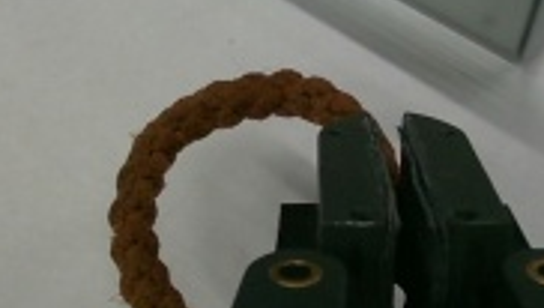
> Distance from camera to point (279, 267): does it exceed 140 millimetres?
No
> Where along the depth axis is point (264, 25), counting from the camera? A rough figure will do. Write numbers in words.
One hundred sixty-four millimetres
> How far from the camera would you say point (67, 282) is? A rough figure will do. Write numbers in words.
One hundred forty-one millimetres
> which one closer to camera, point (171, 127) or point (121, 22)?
Point (171, 127)
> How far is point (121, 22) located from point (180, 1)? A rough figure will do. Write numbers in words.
Sixteen millimetres
